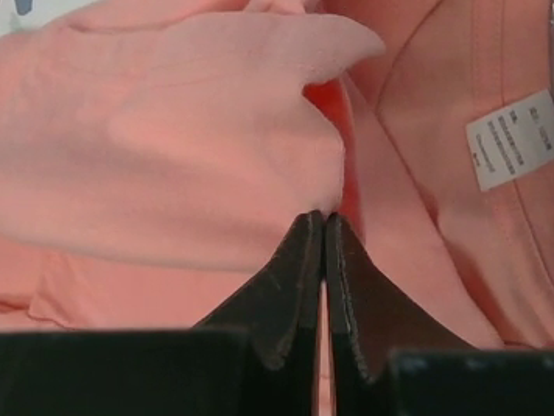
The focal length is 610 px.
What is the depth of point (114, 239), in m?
0.251
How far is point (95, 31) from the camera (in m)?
0.278
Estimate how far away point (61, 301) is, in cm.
30.7
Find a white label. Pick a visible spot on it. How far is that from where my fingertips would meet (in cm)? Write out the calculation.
Where the fingertips would meet: pixel (324, 230), depth ≈ 14.9 cm
White label: pixel (520, 137), depth ≈ 22.1 cm
Ahead = object depth - fingertip depth = 22.1 - 14.9 = 7.2 cm
Right of the fingertips ≈ 7.0 cm
Down from the fingertips ≈ -2.4 cm
Distance = √(ahead² + right² + down²) = √(7.2² + 7.0² + (-2.4)²) = 10.3 cm
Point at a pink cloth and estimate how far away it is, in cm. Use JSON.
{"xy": [97, 170], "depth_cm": 25.3}
